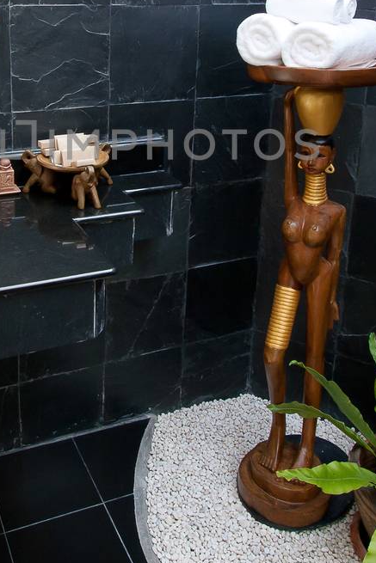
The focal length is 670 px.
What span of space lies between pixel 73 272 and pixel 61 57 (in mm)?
840

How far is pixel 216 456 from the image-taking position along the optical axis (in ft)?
8.72

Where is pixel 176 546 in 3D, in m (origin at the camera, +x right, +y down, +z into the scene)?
(-0.05, 0.79, 2.30)

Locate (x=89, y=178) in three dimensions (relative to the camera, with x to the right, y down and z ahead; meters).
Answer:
(-0.30, -0.32, 2.02)

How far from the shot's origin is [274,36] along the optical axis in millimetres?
1791

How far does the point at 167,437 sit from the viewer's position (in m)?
2.73

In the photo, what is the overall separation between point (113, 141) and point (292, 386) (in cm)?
129

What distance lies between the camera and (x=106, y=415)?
2.74m

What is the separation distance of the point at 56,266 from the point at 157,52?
966 mm

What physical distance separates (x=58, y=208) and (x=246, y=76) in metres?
0.92

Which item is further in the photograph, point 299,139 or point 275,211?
point 275,211

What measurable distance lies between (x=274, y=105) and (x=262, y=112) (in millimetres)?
49

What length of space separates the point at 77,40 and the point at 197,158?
645 millimetres

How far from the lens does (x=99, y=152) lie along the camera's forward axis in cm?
207

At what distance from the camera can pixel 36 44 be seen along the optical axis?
2.03 metres

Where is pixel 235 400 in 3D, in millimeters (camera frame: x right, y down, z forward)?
(185, 471, 2996)

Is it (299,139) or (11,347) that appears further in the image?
(299,139)

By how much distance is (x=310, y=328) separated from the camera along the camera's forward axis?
2.22 metres

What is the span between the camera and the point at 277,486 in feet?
7.72

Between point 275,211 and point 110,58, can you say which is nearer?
point 110,58

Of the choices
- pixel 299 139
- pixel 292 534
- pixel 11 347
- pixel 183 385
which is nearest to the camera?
pixel 11 347

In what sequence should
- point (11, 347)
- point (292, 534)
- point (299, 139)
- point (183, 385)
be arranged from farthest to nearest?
point (183, 385) > point (292, 534) > point (299, 139) > point (11, 347)

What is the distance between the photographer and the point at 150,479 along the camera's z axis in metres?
2.53
